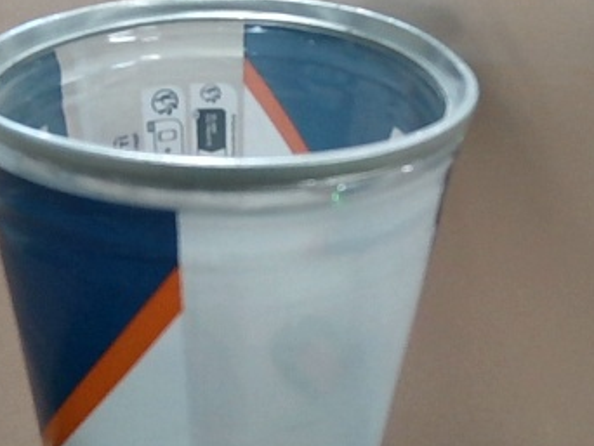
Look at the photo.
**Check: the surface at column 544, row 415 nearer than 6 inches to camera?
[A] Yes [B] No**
[B] No

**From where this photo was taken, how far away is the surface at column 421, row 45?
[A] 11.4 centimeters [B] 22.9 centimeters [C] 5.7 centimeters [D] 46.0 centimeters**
[A] 11.4 centimeters

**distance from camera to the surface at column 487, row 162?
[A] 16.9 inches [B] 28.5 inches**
[A] 16.9 inches

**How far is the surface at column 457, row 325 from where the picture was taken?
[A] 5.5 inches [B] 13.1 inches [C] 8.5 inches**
[B] 13.1 inches

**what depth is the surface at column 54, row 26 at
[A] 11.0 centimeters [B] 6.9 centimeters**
[A] 11.0 centimeters

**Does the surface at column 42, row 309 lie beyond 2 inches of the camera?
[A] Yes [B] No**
[A] Yes

